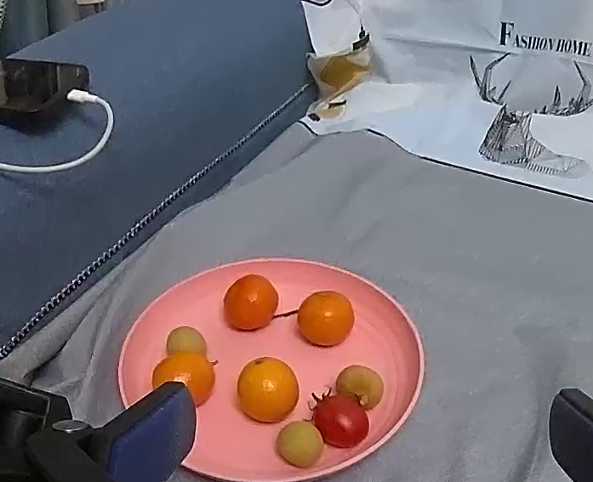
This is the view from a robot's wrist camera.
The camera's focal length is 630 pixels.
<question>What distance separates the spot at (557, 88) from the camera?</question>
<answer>68.1 centimeters</answer>
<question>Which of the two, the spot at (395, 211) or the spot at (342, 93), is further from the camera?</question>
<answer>the spot at (342, 93)</answer>
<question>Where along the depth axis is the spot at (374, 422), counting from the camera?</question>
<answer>37.8 centimeters</answer>
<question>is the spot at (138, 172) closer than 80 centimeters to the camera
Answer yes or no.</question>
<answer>yes</answer>
